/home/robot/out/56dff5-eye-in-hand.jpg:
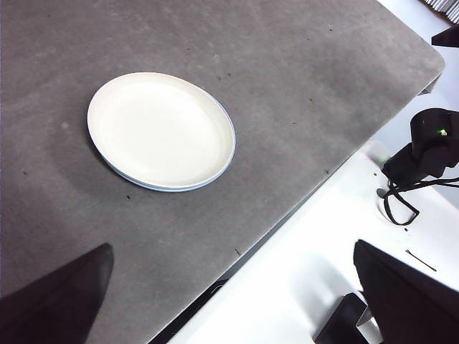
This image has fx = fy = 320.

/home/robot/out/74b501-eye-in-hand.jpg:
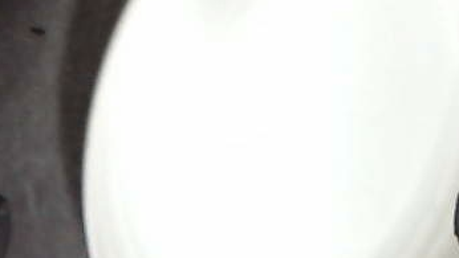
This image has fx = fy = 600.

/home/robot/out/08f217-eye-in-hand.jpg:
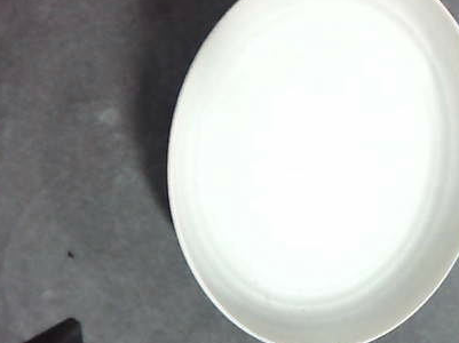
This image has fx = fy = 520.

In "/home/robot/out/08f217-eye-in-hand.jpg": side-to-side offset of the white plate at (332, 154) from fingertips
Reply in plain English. The left-right offset of the white plate at (332, 154) with respect to the end effector is 31mm to the right.
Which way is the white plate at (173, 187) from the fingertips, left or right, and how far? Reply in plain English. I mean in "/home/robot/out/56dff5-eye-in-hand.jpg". In the left-right direction, the white plate at (173, 187) is displaced from the claw by 83mm to the left.
